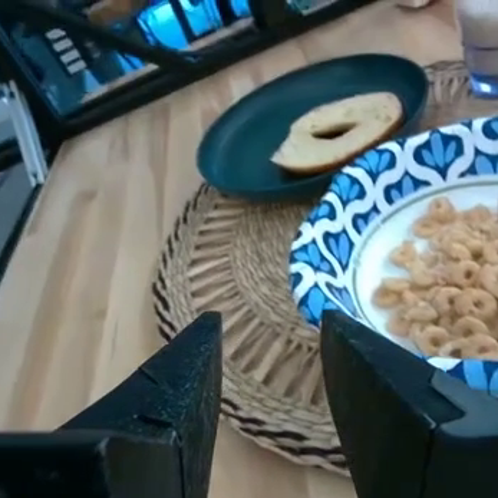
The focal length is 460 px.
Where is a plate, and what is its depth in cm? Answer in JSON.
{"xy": [480, 158], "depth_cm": 27.0}
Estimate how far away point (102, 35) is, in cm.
60.6
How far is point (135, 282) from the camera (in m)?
0.38
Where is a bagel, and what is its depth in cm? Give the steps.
Pixel: (352, 122)
Opposite edges: (279, 165), (395, 96)
Apparent size = √((395 - 279)² + (165 - 96)²) = 135 px
Physical size ≈ 10.5 cm
Distance from the camera = focal length × physical size / apparent size = 460 × 10.5 / 135 = 35.8 cm
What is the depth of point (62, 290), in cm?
41.5
